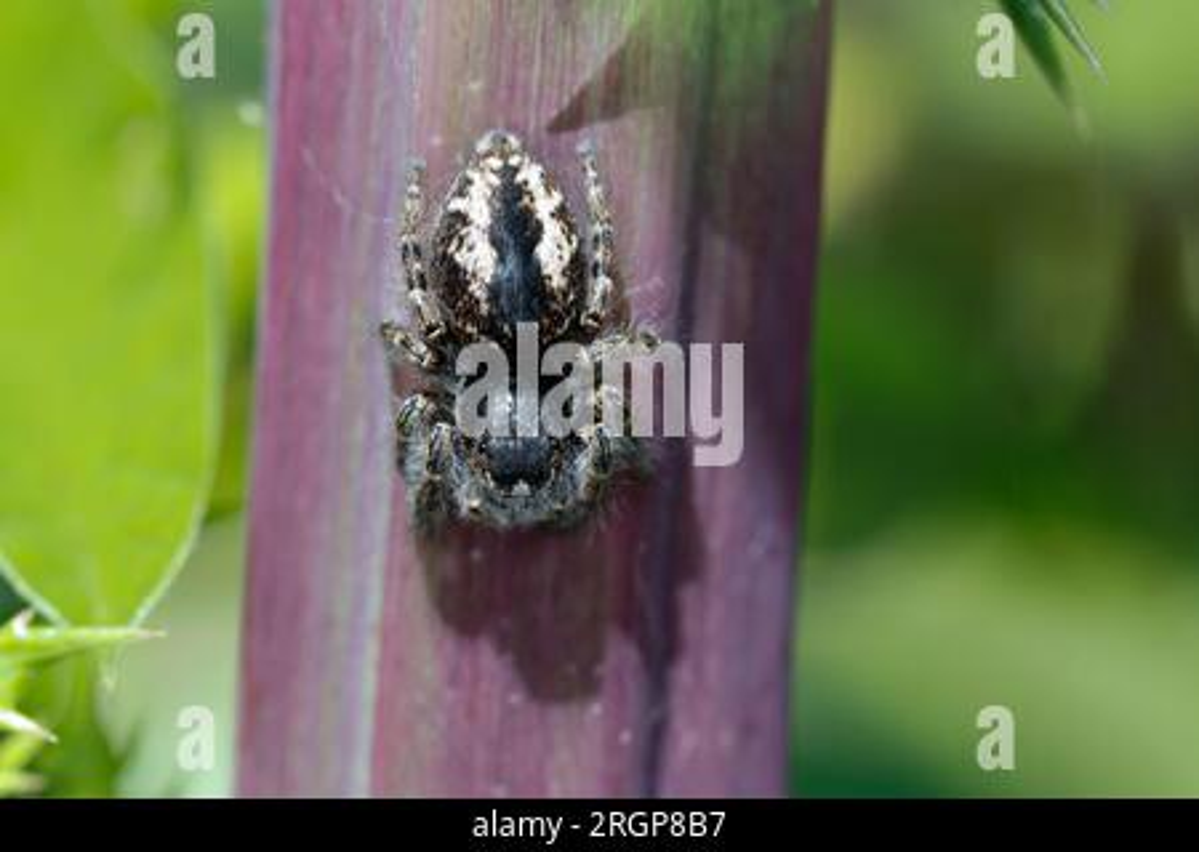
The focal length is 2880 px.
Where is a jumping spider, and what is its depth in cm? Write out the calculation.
Location: (483, 302)
Edges: (504, 525), (510, 137)
Size in pixels = sqrt((510 - 504)^2 + (525 - 137)^2) = 388 px
Physical size ≈ 1.0 cm
Depth = focal length * physical size / size in pixels = 2880 * 1.0 / 388 = 7.4 cm
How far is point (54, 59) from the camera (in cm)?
6.8
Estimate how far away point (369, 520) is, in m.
0.073
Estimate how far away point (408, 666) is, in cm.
7.3
